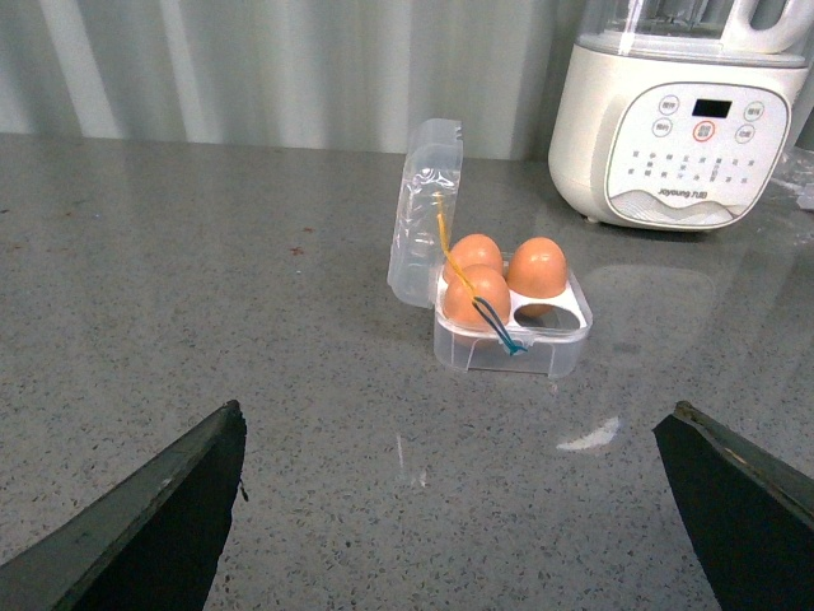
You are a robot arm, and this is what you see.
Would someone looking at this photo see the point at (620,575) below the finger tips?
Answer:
yes
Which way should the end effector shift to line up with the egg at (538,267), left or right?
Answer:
right
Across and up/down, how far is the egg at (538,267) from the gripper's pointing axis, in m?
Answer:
0.081 to the right and 0.075 down
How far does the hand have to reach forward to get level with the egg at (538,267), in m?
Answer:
0.233
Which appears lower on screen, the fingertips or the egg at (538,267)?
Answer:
the fingertips
